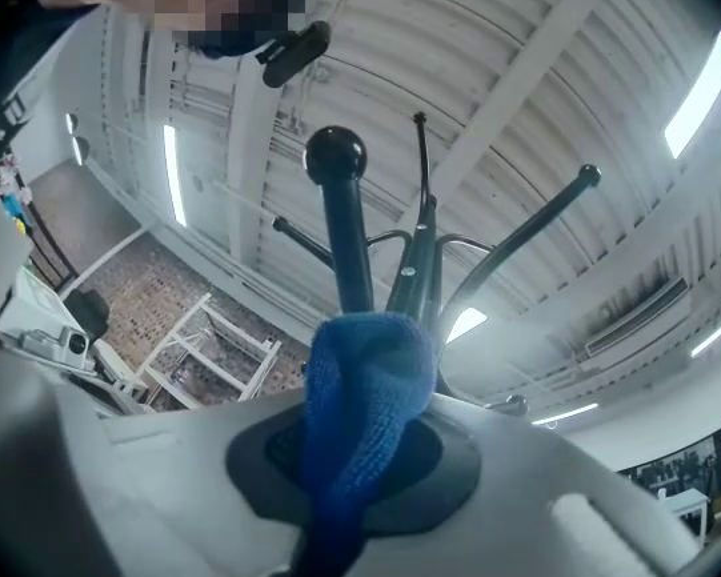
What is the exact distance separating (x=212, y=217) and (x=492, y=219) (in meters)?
3.100

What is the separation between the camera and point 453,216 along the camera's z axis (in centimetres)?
147.4

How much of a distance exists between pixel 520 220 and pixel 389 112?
1262 mm

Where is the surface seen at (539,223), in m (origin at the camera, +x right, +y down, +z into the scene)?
(0.134, -0.048, 0.118)

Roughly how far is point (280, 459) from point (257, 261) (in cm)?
305.5

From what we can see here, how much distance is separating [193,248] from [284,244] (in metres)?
1.567

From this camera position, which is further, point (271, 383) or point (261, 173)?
point (271, 383)

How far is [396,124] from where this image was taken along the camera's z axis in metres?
1.160

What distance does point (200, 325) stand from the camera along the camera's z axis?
6.559 feet

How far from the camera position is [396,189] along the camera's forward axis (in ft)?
4.890

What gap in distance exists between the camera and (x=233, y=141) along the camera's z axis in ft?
4.102

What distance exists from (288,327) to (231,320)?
0.749 metres

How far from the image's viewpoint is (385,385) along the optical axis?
0.074m

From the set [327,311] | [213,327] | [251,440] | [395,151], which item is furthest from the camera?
[327,311]

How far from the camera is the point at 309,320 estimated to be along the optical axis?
8.400 feet

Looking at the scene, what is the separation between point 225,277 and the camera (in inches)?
99.31

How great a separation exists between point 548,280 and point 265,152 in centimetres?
286.9

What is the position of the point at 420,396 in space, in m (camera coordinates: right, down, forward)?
(0.024, 0.044, 0.075)

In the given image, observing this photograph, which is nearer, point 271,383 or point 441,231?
point 441,231

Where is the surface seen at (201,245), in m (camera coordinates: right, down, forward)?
(-2.185, -0.576, 2.323)

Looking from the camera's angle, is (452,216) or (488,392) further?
(488,392)

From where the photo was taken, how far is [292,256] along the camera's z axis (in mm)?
2401

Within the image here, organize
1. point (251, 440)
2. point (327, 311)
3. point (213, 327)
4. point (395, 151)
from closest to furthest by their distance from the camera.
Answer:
point (251, 440), point (395, 151), point (213, 327), point (327, 311)
